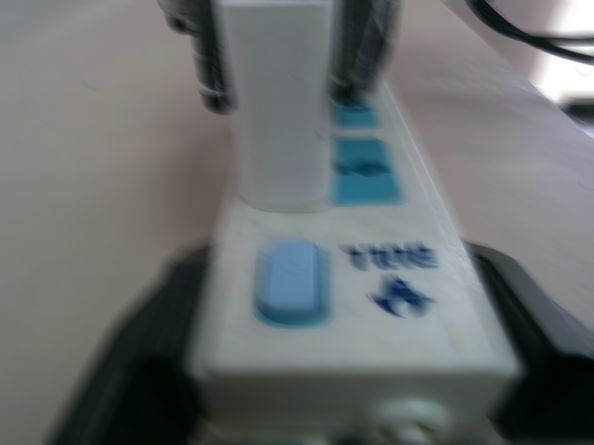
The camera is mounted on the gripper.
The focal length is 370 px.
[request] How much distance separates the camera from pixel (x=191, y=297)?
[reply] 7.0 cm
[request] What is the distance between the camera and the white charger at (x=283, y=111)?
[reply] 7.3 cm
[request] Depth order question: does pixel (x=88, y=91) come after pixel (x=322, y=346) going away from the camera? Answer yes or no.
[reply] Yes
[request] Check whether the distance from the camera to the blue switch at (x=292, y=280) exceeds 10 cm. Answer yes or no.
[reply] No
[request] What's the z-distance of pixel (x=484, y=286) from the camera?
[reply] 6.8 cm
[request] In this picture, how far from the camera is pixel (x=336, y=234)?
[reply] 8.0 cm
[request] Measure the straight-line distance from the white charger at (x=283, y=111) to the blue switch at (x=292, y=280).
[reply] 3.3 cm
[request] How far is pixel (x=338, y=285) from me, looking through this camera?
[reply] 7.0 cm
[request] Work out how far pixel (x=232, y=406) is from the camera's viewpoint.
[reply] 6.4 cm
